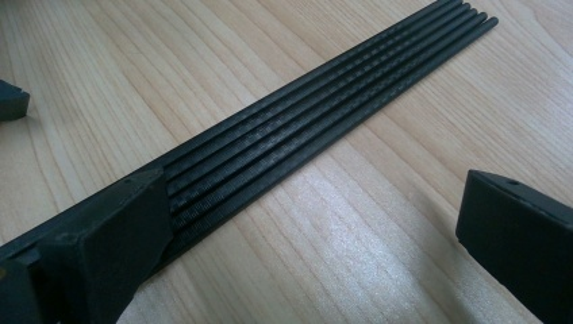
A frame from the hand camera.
The camera is separated from the spot at <341, 145> by 11.4 centimetres.
In camera coordinates, the spot at <300, 42> has a depth of 13.9 centimetres.
The scene depth at the spot at <399, 61> is 13.0 centimetres.
Depth comparison of the spot at <527, 274> and the spot at <145, 16>: the farther is the spot at <145, 16>.
The real-world distance between the spot at <422, 209> and the spot at <341, 145> is approximately 3.7 centimetres.
The spot at <422, 209> lies at roughly 10.3 centimetres from the camera.
Looking through the camera, the spot at <534, 128> is about 11.7 centimetres away.
